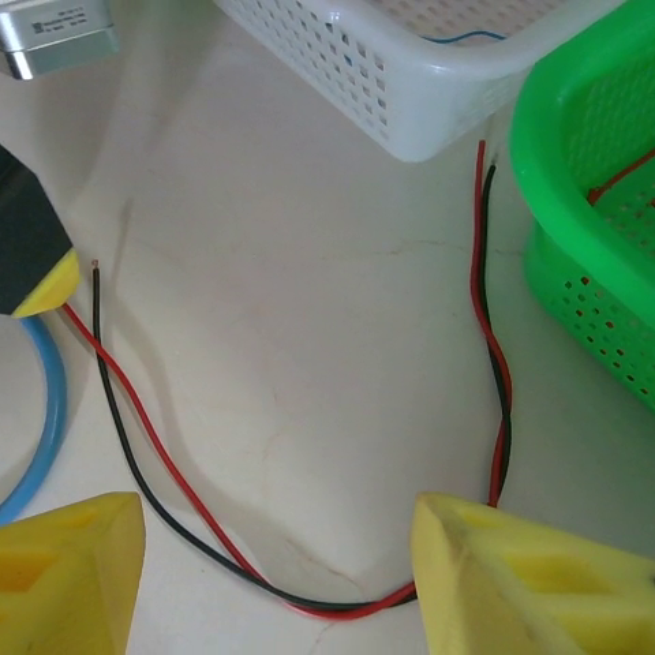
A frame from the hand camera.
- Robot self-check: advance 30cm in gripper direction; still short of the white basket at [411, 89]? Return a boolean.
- False
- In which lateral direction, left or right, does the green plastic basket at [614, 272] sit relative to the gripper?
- Going by the photo, right.
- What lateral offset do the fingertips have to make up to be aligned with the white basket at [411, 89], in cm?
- Around 5.4cm right.
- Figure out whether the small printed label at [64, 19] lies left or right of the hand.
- Left, I think.
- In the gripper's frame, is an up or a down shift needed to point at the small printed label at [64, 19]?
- Go up.
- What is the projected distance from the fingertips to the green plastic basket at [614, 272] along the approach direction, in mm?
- That'd be 84mm.
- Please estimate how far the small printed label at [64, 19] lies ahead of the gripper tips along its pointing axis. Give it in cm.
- 14.4cm ahead.
